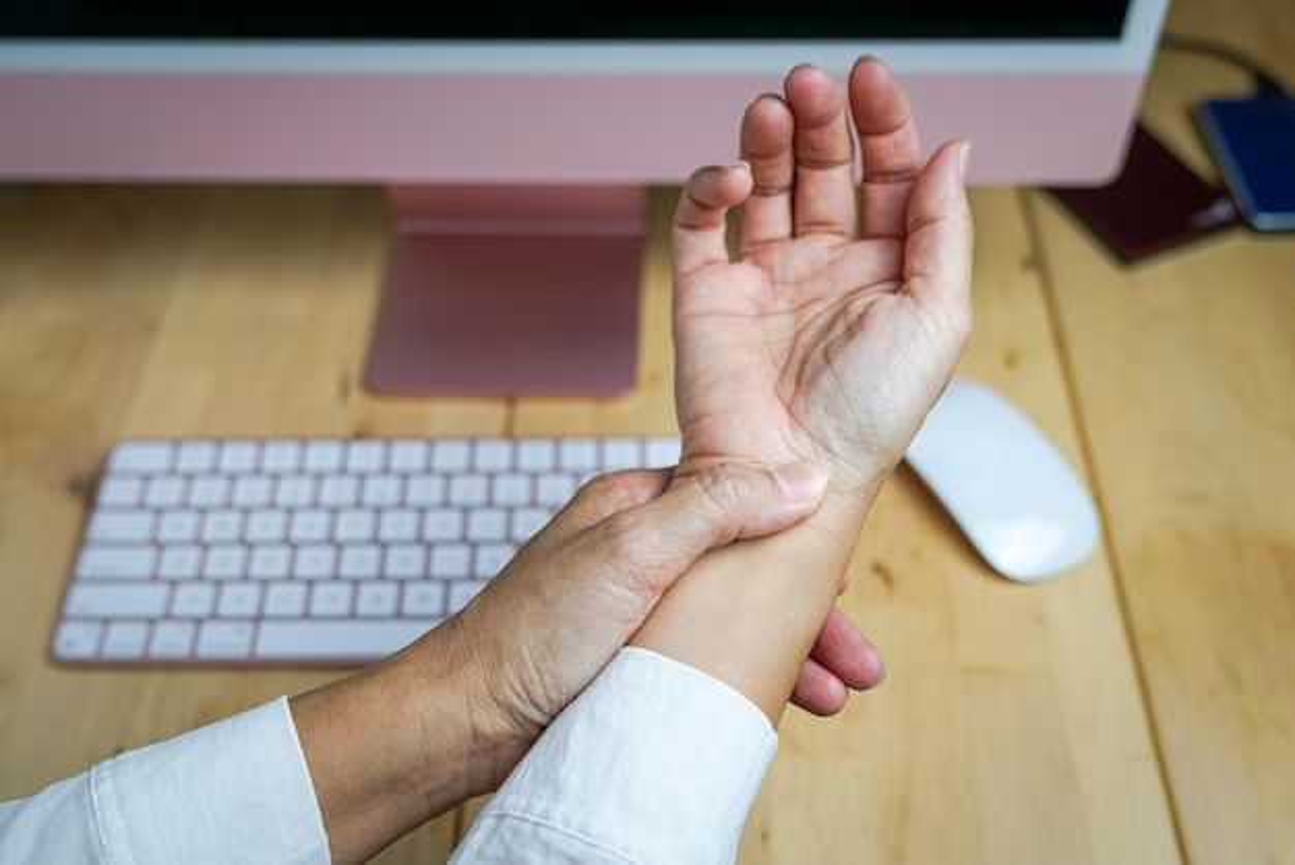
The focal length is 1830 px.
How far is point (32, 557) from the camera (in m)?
0.755
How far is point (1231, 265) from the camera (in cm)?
84.1
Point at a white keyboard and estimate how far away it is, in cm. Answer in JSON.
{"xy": [307, 543], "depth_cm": 74.2}
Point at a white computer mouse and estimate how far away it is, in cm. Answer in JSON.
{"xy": [1004, 483], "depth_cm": 74.8}
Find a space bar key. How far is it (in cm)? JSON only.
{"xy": [336, 638], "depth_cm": 71.6}
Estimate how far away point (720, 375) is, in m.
0.702
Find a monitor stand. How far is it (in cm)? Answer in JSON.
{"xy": [512, 292], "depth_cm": 83.7}
